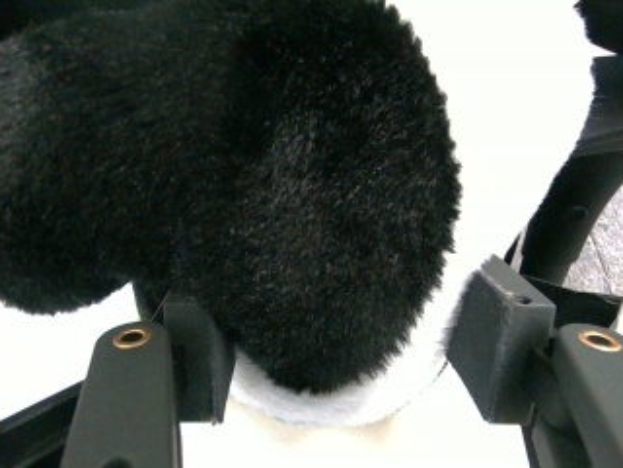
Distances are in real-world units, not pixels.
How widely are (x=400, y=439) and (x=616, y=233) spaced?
1148 millimetres

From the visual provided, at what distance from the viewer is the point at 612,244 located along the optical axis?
1087mm

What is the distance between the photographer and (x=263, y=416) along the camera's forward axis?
0.241 metres

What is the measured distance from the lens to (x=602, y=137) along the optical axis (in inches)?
12.48

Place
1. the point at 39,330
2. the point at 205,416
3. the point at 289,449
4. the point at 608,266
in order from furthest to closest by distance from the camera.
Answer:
the point at 608,266 > the point at 39,330 > the point at 289,449 > the point at 205,416

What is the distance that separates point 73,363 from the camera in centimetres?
26.3

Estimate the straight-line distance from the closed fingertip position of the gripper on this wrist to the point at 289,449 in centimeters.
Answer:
16.3

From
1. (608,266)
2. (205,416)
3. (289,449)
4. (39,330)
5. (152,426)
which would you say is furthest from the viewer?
(608,266)

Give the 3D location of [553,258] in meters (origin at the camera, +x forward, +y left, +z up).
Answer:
(0.492, -0.279, -0.028)

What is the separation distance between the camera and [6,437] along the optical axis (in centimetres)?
5.8

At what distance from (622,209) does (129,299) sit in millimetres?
1290

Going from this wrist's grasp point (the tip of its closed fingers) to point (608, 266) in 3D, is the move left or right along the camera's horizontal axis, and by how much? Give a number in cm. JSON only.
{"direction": "right", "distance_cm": 72.6}

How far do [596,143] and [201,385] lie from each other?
1.145 feet

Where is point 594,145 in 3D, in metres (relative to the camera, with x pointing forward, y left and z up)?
(0.320, -0.212, 0.066)

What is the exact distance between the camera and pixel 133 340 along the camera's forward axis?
0.229 feet

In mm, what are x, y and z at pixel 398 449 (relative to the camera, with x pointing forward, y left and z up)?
(231, -47, -117)

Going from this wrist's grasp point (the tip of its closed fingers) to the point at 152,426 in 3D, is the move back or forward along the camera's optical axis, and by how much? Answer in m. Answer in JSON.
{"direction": "back", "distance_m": 0.063}

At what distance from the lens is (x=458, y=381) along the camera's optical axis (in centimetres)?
25.1

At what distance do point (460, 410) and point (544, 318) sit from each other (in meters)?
0.198

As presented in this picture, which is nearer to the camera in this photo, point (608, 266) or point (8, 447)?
point (8, 447)

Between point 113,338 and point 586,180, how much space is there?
443 mm

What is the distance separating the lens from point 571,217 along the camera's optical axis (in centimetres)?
44.0

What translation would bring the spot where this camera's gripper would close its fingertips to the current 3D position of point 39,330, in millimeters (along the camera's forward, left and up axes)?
(162, 188, -57)

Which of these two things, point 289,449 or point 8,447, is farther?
point 289,449

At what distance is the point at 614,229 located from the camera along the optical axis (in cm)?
111.3

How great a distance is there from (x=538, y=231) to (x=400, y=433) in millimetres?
328
